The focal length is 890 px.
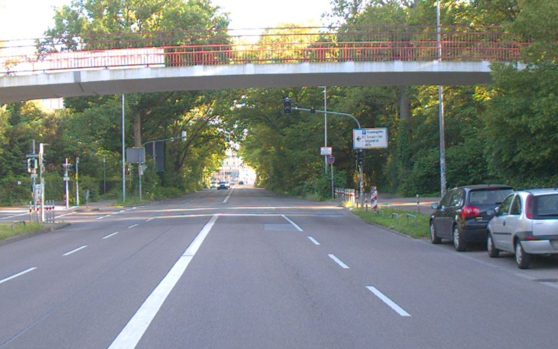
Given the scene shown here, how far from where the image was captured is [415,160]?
237 feet

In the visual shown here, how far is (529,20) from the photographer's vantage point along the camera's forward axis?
86.5 feet

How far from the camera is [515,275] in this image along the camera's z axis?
15531 millimetres

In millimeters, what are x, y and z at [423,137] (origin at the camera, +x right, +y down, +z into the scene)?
(11397, -2797, 70047)

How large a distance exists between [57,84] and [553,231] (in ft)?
72.6

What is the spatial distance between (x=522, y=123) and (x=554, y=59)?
15.1 feet

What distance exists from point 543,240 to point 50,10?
66.3 meters

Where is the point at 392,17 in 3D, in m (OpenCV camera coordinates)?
(8.52, -11.23, 66.70)

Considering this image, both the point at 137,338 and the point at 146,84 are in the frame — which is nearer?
the point at 137,338

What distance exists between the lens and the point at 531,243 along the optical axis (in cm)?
1665

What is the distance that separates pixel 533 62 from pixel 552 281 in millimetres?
14864

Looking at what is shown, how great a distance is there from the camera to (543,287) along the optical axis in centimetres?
1371

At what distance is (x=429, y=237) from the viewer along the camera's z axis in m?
25.5

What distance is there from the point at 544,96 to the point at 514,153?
199 centimetres

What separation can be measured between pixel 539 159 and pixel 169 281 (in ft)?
55.7

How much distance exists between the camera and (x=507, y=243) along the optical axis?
1816cm

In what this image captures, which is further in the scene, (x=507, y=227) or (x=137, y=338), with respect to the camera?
(x=507, y=227)

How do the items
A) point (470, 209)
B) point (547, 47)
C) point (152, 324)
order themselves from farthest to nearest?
1. point (547, 47)
2. point (470, 209)
3. point (152, 324)

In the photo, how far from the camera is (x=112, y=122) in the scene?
74.7 meters

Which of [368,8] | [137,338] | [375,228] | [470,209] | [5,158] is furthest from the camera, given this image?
[5,158]

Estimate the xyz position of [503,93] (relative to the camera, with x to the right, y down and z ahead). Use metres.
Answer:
(7.12, -2.45, 28.37)

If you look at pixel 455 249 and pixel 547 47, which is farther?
pixel 547 47

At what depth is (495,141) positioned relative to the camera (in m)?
31.3
